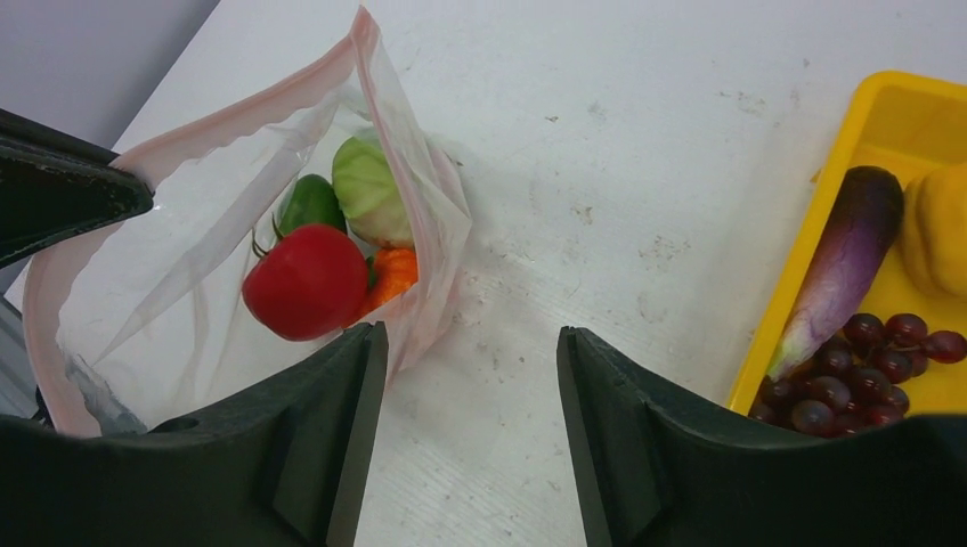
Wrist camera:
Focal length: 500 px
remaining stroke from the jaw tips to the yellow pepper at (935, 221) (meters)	0.13
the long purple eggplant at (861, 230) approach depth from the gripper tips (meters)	0.13
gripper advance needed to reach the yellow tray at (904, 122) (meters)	0.21
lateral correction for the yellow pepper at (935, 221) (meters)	right 0.28
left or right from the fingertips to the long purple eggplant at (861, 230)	right
